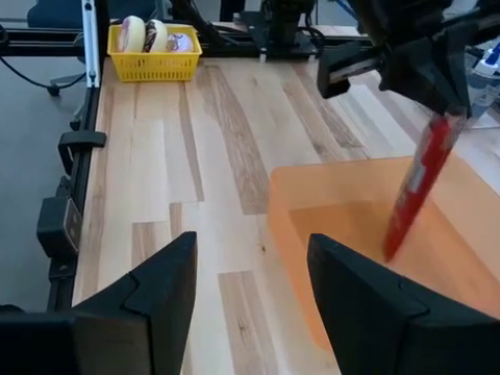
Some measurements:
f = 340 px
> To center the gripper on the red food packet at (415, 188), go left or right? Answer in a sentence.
Relative to my fingers, the red food packet at (415, 188) is on my right.
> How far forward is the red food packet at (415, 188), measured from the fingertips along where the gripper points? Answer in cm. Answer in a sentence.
Looking down the gripper's axis, the fingertips are behind the red food packet at (415, 188) by 20.1 cm.
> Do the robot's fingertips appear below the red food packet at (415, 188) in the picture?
Yes.
